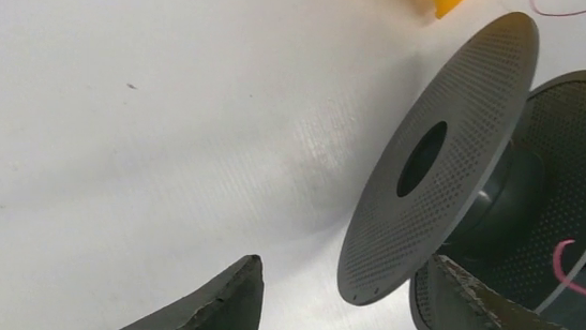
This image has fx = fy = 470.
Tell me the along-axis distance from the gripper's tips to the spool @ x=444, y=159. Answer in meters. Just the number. 0.099
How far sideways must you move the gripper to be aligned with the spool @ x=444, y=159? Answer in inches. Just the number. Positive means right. +1.9
